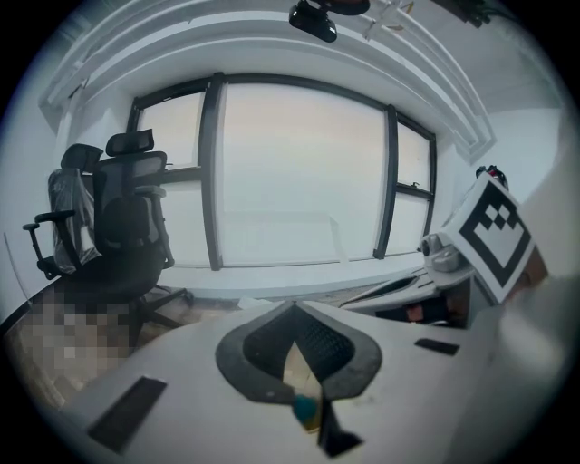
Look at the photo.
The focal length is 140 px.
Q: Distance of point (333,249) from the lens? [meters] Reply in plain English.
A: It's about 1.32 meters away.
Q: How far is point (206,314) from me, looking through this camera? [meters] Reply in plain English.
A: Maybe 0.71 meters.
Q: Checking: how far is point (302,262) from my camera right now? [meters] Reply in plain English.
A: Somewhere near 1.28 meters.
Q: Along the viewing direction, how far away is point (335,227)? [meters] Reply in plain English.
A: It's about 1.26 meters away.
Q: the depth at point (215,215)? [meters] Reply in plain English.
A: Maybe 1.01 meters.
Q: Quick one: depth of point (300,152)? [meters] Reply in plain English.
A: Looks like 1.03 meters.
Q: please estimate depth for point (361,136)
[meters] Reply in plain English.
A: Looks like 1.07 meters.
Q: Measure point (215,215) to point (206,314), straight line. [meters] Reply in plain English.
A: That's roughly 0.73 meters.
